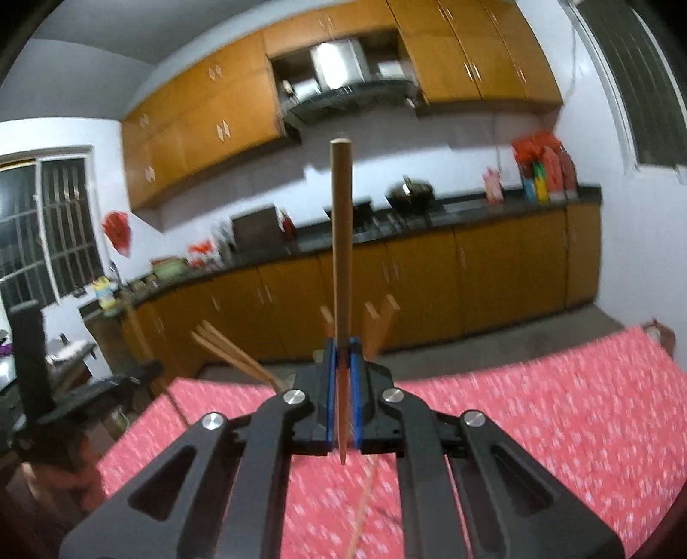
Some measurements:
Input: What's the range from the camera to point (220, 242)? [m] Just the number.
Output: 2.02
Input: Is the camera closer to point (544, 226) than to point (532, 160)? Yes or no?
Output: Yes.
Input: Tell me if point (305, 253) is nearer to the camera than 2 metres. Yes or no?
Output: Yes.
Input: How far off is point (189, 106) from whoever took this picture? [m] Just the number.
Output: 1.44
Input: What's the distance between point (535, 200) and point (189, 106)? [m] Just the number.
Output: 2.60
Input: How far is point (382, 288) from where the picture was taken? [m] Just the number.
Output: 1.47
